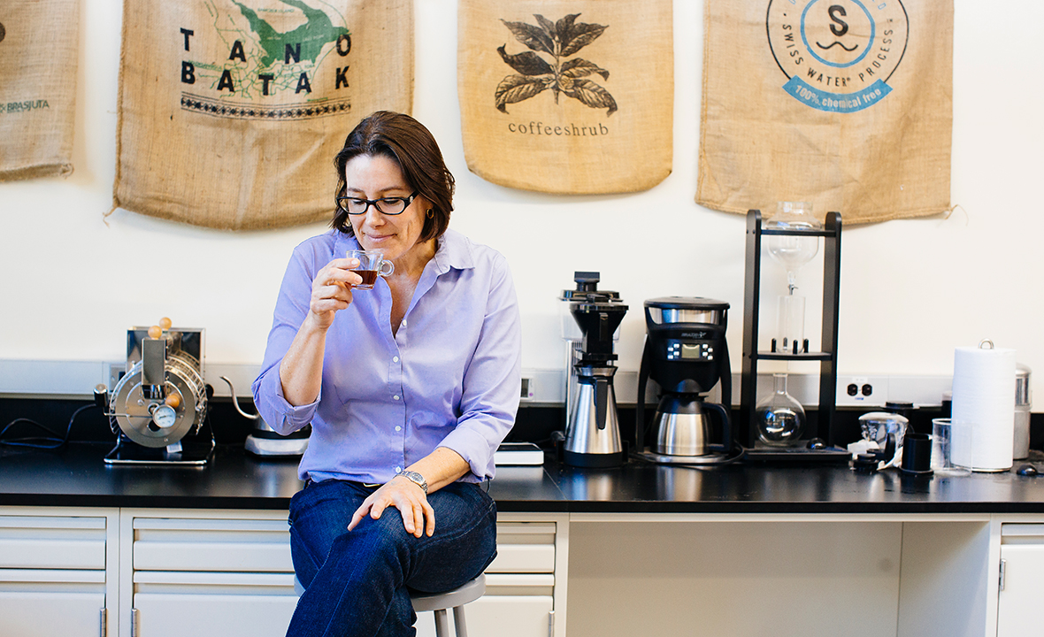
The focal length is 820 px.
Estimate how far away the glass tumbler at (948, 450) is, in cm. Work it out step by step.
Edges: (950, 418), (950, 475)
True size ≈ 16.0 cm
Size in the image = 475 − 418 = 57 px
Distance from the camera = focal length × true size / size in the image = 820 × 16.0 / 57 = 230.2 cm
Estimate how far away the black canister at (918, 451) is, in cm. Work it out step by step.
Edges: (915, 433), (915, 474)
True size ≈ 10.9 cm
Size in the image = 474 − 433 = 41 px
Distance from the camera = focal length × true size / size in the image = 820 × 10.9 / 41 = 218.0 cm
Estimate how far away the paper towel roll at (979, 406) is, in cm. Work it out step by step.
Edges: (988, 341), (984, 472)
True size ≈ 35.7 cm
Size in the image = √((988 − 984)² + (472 − 341)²) = 131 px
Distance from the camera = focal length × true size / size in the image = 820 × 35.7 / 131 = 223.5 cm
